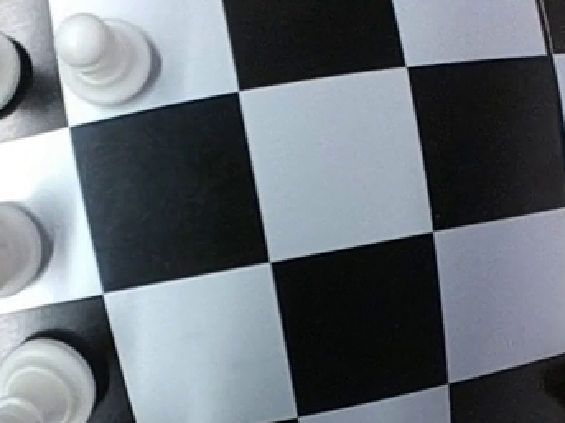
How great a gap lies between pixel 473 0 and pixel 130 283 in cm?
8.6

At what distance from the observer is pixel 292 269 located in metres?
0.10

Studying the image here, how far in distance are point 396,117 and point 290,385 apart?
0.06m

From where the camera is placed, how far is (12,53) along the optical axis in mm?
92

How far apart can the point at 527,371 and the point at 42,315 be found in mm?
100

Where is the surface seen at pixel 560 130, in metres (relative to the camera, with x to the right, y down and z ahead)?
(0.057, -0.018, 0.107)

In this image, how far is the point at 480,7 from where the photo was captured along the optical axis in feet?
0.34

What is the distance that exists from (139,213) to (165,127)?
16mm

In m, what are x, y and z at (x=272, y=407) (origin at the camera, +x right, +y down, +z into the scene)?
(-0.002, 0.038, 0.105)

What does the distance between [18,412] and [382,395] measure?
0.07 metres

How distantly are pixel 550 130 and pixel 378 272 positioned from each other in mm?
47

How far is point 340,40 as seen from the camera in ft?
0.33

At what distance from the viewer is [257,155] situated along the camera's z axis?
10.1 cm

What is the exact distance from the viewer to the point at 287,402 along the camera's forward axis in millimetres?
105

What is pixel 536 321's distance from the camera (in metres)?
0.11

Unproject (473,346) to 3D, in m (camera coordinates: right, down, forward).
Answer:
(0.039, 0.027, 0.108)

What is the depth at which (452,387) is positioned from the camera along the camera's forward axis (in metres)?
0.11

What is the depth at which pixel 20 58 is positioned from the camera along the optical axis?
0.10 metres
